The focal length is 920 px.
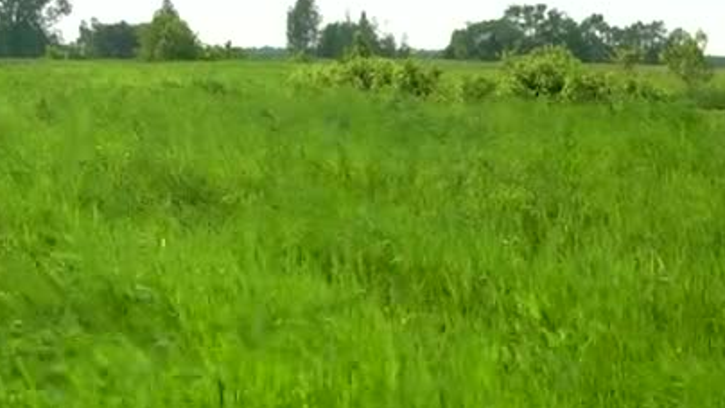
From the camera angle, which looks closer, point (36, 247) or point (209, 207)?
point (36, 247)

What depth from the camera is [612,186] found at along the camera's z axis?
27.7ft

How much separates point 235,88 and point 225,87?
0.71 metres

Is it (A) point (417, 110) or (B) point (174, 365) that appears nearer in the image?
(B) point (174, 365)

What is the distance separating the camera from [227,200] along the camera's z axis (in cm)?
790

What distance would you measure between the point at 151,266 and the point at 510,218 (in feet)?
9.86

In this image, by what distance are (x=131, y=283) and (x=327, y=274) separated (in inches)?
48.4

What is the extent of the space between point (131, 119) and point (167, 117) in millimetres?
529

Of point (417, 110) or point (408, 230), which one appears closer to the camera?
point (408, 230)

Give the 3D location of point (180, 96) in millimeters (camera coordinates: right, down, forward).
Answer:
(-3598, -2124, 18157)

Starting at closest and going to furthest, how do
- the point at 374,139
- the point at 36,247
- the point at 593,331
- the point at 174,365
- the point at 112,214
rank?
1. the point at 174,365
2. the point at 593,331
3. the point at 36,247
4. the point at 112,214
5. the point at 374,139

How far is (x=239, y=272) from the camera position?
5.23m

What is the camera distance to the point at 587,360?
13.6ft

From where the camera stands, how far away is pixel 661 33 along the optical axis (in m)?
68.0

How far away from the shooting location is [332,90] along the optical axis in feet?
67.3

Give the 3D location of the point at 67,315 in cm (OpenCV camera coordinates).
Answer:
(-150, 56, 462)

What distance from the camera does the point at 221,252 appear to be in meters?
5.83

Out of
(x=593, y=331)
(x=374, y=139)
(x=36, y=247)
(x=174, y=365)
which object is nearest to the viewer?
(x=174, y=365)

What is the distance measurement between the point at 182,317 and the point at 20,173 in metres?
5.06

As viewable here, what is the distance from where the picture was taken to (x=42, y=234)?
6591mm

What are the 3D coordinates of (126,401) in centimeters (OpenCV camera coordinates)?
(-74, 62, 284)

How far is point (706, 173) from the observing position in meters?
9.01

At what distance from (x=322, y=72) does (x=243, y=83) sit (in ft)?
11.8
